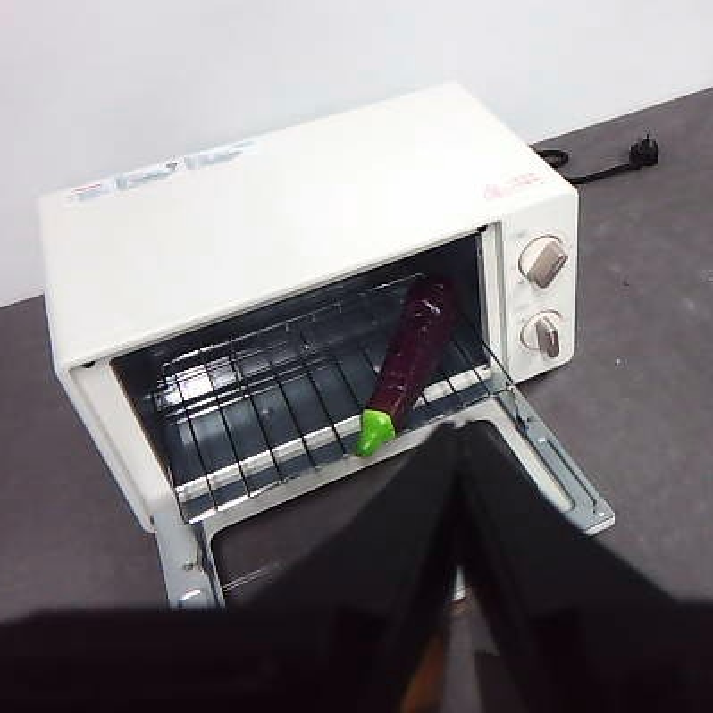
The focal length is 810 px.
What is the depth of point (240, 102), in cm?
83.9
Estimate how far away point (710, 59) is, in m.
1.072
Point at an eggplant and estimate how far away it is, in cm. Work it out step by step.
Position in the image: (417, 345)
Opposite edges: (385, 360), (429, 376)
Apparent size = √((429 - 385)² + (376 - 360)²) = 47 px
Physical size ≈ 3.4 cm
Distance = focal length × physical size / apparent size = 810 × 3.4 / 47 = 58.6 cm
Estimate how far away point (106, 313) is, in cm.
50.6
